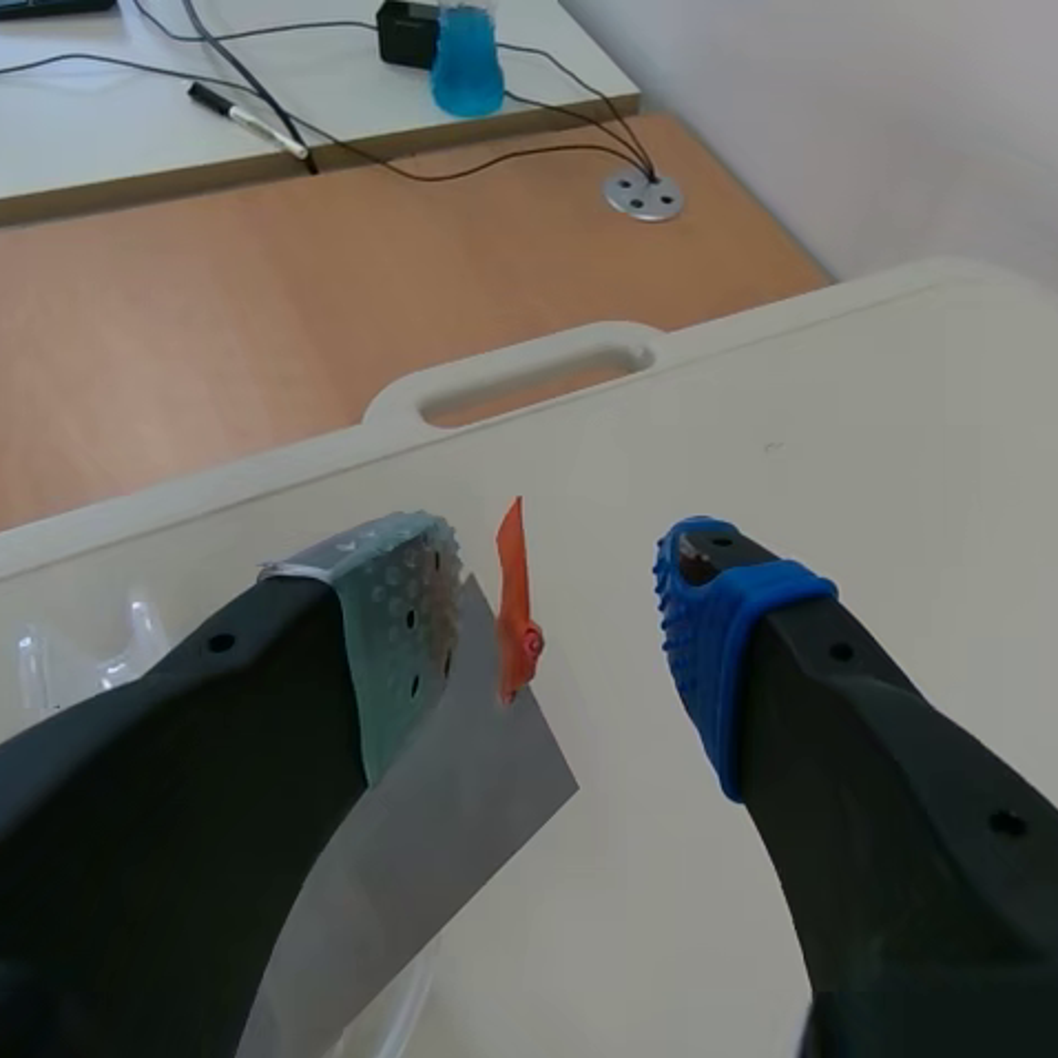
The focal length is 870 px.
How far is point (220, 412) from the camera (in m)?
0.59
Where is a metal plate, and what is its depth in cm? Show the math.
Location: (649, 200)
Endpoints: (602, 188), (683, 202)
Span in pixels = sqrt((683 - 602)**2 + (202 - 188)**2) = 82 px
True span ~ 7.4 cm
Depth = focal length * true span / span in pixels = 870 * 7.4 / 82 = 78.5 cm
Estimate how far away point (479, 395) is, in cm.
36.0
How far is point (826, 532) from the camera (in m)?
0.33
